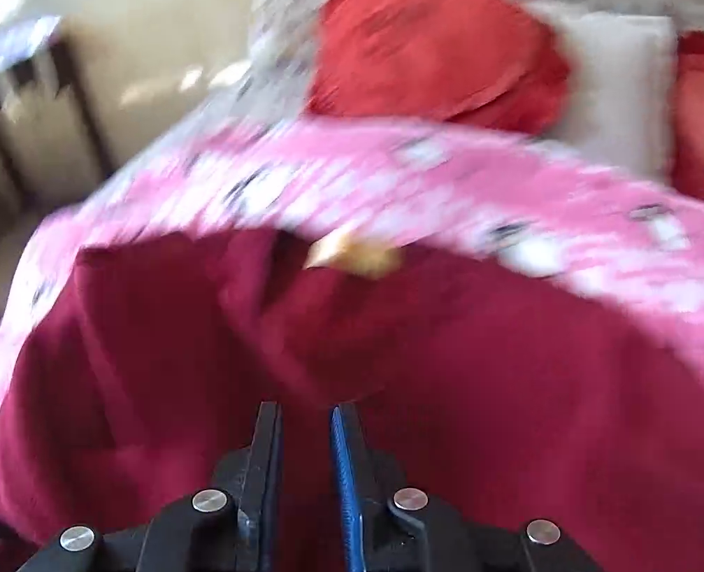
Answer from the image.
- Identify the one closer to the camera: the spot near (x=470, y=413) or the white pillow near (x=617, y=77). Use a full sentence.
- Weighing the spot near (x=470, y=413) against the white pillow near (x=617, y=77) for camera distance, the nearer is the spot near (x=470, y=413).
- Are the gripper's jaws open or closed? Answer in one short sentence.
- The gripper's jaws are slightly open.
- Could you check which is nearer to the camera, the surface at (x=35, y=220) or the surface at (x=449, y=410)? Use a full sentence.
- Between the surface at (x=35, y=220) and the surface at (x=449, y=410), the one that comes first in depth is the surface at (x=449, y=410).
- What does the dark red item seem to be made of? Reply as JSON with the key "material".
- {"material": "fabric"}
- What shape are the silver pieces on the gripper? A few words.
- Round, flat discs
